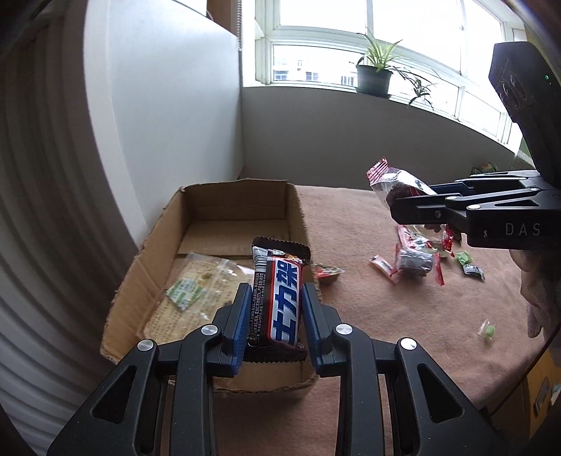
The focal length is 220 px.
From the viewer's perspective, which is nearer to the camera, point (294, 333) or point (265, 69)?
point (294, 333)

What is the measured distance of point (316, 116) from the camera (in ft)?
2.235

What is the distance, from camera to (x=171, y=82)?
0.796 ft

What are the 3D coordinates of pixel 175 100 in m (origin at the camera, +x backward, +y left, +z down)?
(-0.270, 0.161, -0.211)

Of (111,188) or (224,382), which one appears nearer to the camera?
(224,382)

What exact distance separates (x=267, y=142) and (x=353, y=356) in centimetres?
79.4

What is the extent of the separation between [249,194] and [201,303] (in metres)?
0.178

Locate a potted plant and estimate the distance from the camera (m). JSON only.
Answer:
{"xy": [373, 77], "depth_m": 0.566}

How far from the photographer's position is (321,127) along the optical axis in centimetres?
70.4

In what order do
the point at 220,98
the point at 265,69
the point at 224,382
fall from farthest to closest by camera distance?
the point at 265,69 → the point at 220,98 → the point at 224,382

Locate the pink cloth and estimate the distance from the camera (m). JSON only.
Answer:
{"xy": [385, 315], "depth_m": 0.197}

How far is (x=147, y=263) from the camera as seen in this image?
19.5 centimetres

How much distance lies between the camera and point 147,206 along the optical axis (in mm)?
242

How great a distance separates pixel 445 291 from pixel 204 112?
0.536 meters

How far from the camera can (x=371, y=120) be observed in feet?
2.180

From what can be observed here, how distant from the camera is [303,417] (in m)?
0.125

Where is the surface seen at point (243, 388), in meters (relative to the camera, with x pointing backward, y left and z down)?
(-0.145, 0.027, 0.130)

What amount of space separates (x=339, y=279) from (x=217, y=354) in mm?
198

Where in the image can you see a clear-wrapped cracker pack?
[196,291]

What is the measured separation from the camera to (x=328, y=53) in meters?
1.053

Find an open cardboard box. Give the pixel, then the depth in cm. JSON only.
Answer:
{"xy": [147, 259], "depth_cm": 19.6}
